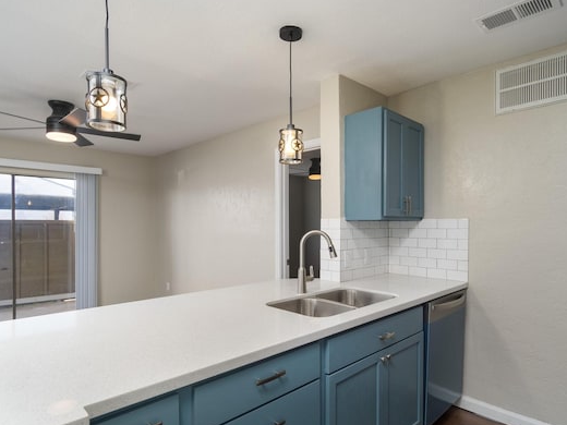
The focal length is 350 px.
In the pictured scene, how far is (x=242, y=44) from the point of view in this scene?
221 centimetres

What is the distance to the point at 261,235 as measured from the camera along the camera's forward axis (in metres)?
3.88

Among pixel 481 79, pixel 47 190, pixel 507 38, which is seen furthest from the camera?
pixel 47 190

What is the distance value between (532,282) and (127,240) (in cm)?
531

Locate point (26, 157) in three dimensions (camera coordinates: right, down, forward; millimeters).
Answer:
(-3409, -734, 4714)

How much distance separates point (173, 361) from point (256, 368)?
0.98ft

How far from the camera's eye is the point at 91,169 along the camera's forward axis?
5121 mm

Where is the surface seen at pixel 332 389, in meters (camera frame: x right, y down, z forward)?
(0.21, 0.78, 1.53)

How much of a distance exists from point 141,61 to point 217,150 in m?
2.10

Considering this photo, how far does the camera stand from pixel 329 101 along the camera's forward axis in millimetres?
2681

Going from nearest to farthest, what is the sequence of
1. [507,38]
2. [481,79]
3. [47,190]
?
[507,38] < [481,79] < [47,190]

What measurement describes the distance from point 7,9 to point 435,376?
10.6ft

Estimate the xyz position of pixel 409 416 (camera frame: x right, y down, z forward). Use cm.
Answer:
(73, 118, 200)

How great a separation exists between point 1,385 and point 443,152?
9.24ft

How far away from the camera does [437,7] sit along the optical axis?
5.91ft

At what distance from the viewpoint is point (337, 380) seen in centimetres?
155

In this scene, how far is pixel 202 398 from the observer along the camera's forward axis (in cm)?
112

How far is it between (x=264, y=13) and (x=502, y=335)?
2.56 metres

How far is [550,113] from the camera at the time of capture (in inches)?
85.2

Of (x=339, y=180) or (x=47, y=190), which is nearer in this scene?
(x=339, y=180)

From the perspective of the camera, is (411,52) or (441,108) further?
(441,108)

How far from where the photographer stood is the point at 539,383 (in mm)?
2187
